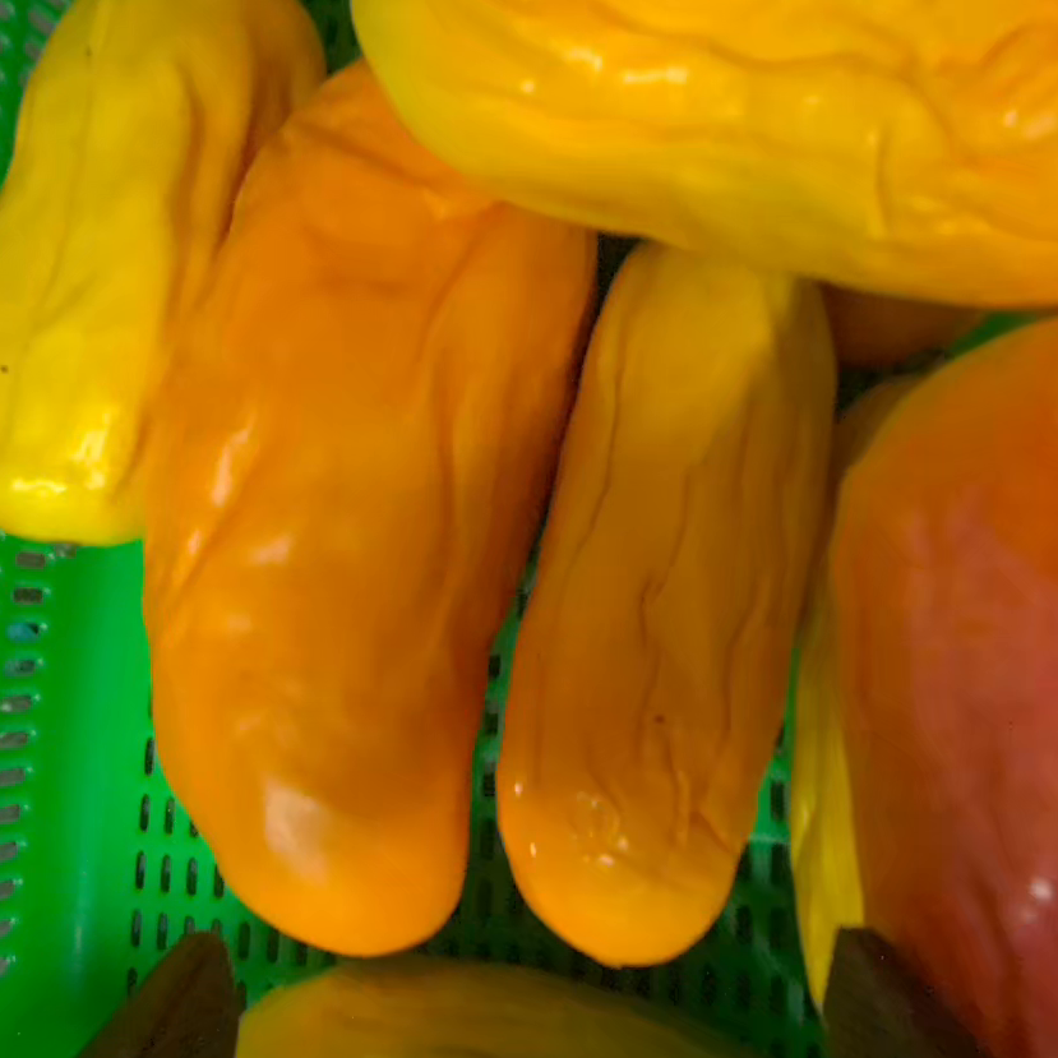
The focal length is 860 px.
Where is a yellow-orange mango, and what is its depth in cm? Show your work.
Pixel: (363, 396)
Endpoints: (144, 464), (528, 550)
Apparent span = sqrt((528 - 144)^2 + (550 - 464)^2) = 394 px
Physical span ≈ 6.6 cm
Distance from the camera = focal length * physical span / apparent span = 860 * 6.6 / 394 = 14.4 cm
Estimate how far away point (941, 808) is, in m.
0.086
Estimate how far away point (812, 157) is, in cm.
9.5
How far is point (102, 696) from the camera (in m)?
0.197
